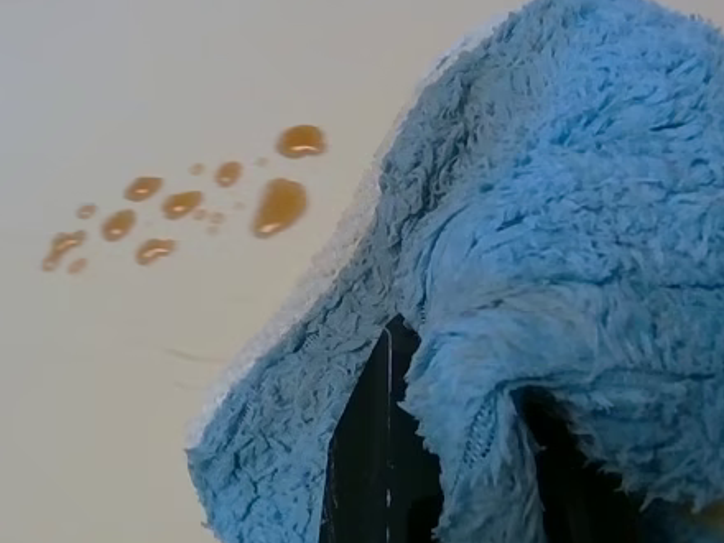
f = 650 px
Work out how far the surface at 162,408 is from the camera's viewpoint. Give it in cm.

About 15.0cm

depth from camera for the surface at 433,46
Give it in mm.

About 172mm

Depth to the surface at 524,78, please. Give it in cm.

About 9.9cm

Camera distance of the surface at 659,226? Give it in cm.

About 8.3cm

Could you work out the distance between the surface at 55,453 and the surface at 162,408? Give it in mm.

About 30mm

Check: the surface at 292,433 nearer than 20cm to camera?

Yep

